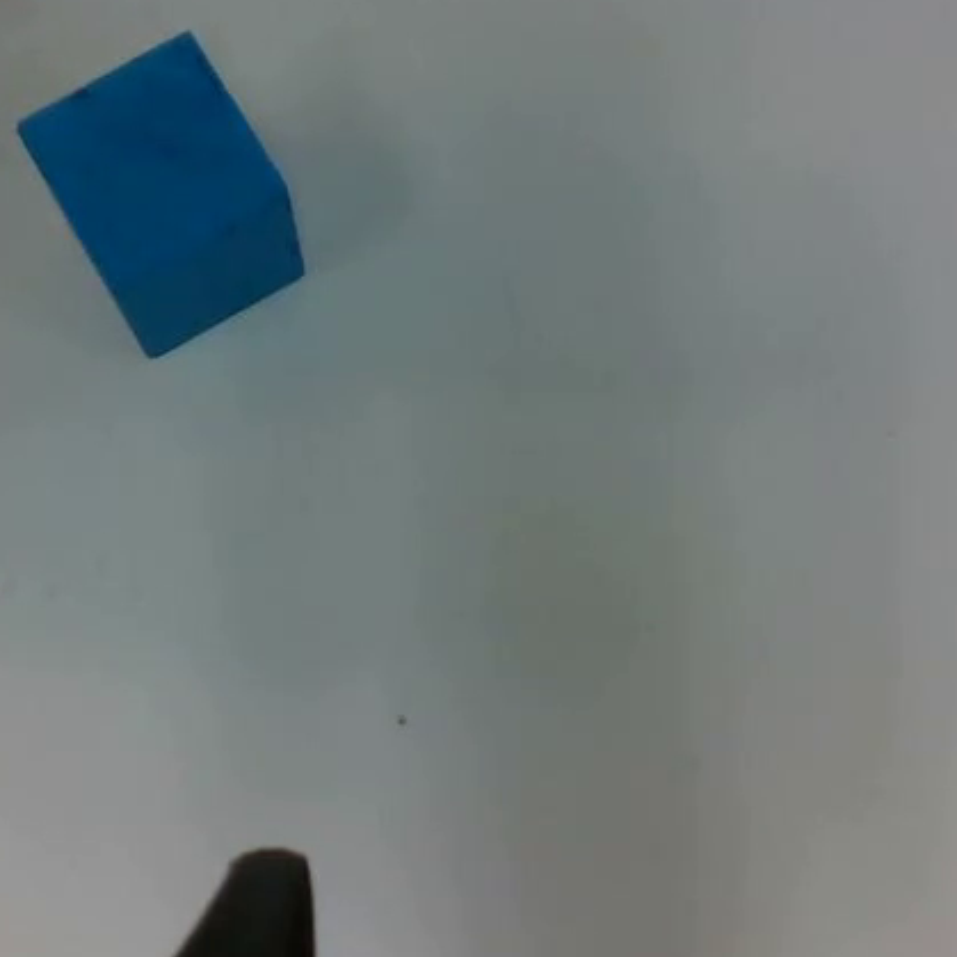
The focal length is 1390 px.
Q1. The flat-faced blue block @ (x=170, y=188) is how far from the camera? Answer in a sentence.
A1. Looking through the camera, the flat-faced blue block @ (x=170, y=188) is about 34 centimetres away.

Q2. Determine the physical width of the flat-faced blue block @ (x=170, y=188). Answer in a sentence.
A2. The flat-faced blue block @ (x=170, y=188) is roughly 5 centimetres across.

